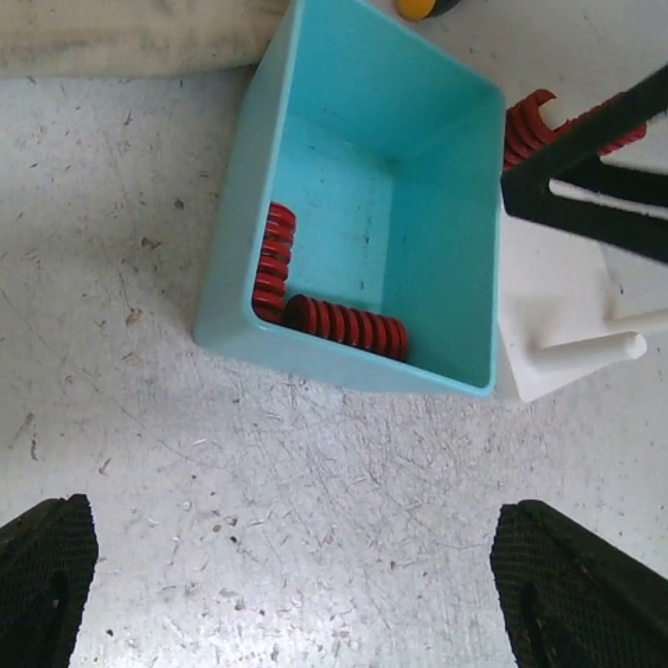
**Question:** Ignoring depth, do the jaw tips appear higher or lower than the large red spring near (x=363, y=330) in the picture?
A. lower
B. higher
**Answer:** A.

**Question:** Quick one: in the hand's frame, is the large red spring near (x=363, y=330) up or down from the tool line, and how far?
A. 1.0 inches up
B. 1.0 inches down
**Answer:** B.

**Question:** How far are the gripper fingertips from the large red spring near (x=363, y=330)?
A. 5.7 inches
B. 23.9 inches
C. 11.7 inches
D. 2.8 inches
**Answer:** A.

